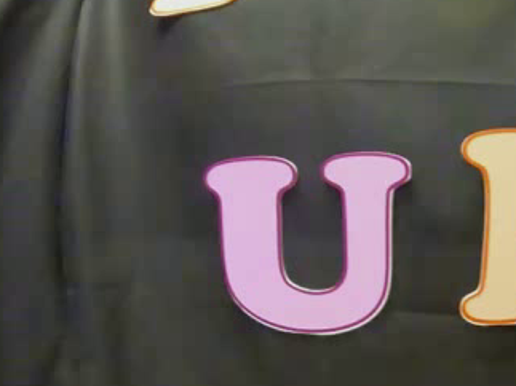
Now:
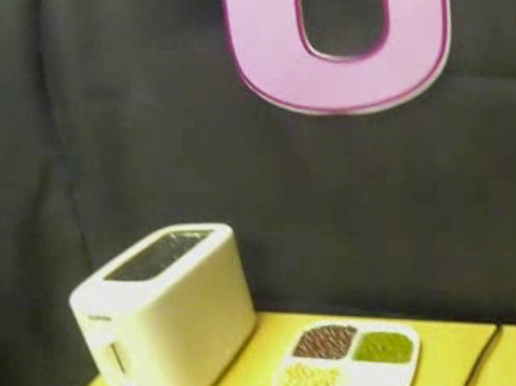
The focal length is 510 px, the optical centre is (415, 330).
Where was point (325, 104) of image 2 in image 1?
[295, 325]
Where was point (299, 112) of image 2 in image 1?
[275, 329]
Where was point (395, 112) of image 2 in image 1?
[347, 335]
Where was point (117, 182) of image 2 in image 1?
[119, 360]
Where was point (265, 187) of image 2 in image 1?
[242, 379]
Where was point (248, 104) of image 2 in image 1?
[234, 313]
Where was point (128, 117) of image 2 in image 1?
[134, 308]
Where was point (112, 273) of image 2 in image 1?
out of view
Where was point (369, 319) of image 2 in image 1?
out of view
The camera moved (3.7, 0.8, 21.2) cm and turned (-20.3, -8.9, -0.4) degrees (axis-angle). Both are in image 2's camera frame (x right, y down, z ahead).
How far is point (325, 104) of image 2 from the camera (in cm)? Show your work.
In image 1: (295, 325)
Lens distortion: too large to triangulate
Depth by eye ≈ 50.5 cm
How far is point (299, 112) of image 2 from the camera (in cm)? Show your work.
In image 1: (275, 329)
Lens distortion: too large to triangulate
Depth by eye ≈ 51.8 cm
